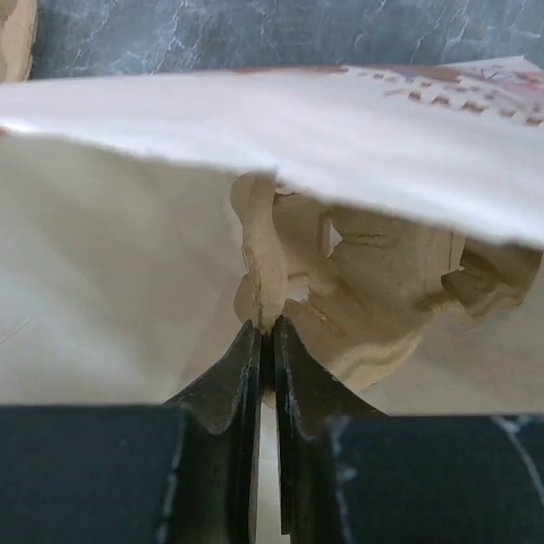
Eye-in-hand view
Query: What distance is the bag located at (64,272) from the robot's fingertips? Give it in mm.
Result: I'd put it at 215 mm.
